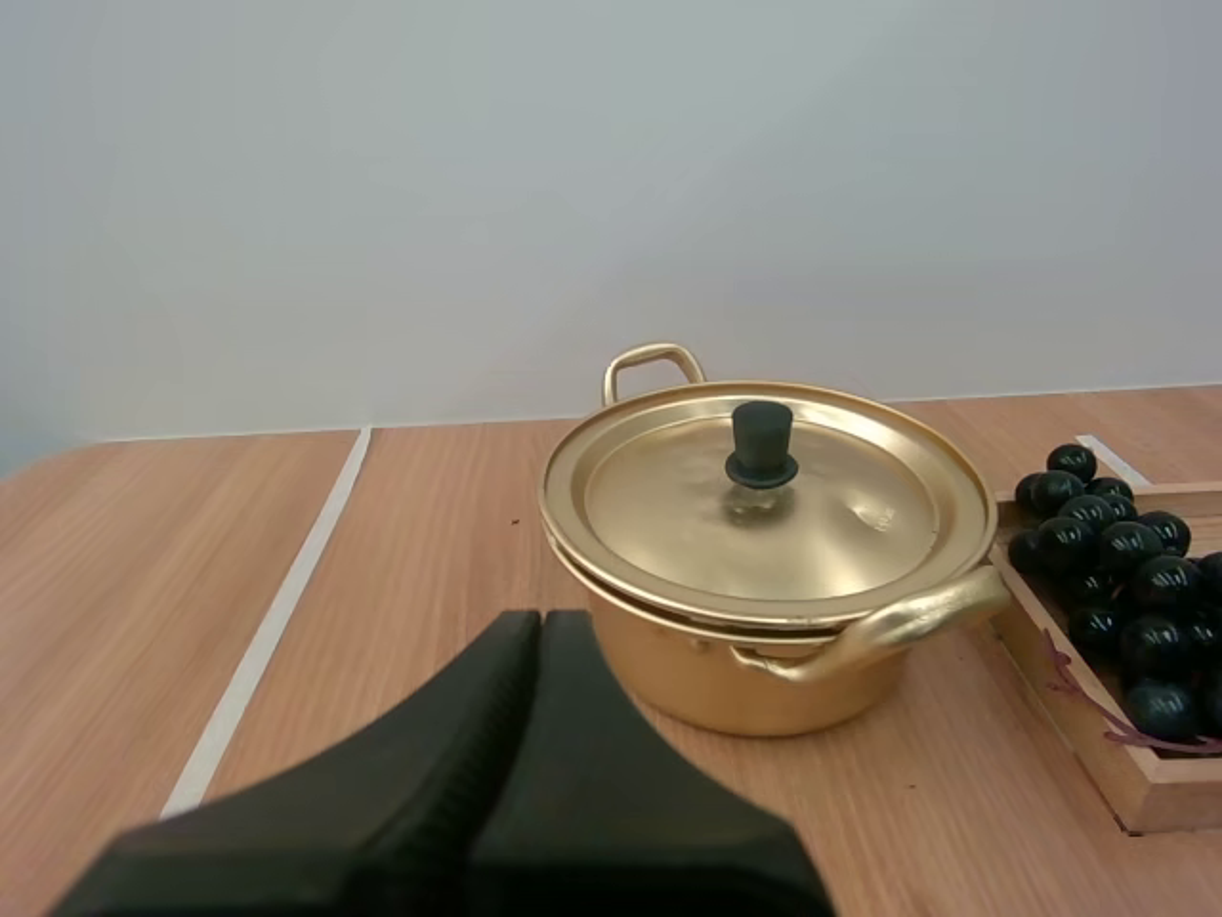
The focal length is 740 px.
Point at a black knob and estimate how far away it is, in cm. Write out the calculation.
Position in the image: (760, 463)
Opposite edges: (761, 402), (761, 488)
Size in the image = 488 - 402 = 86 px
Real size ≈ 3.2 cm
Distance = focal length × real size / size in the image = 740 × 3.2 / 86 = 27.5 cm
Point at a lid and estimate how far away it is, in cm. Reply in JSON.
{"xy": [753, 505], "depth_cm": 26.8}
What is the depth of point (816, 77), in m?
0.395
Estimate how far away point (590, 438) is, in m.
0.323
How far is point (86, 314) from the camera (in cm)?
45.0
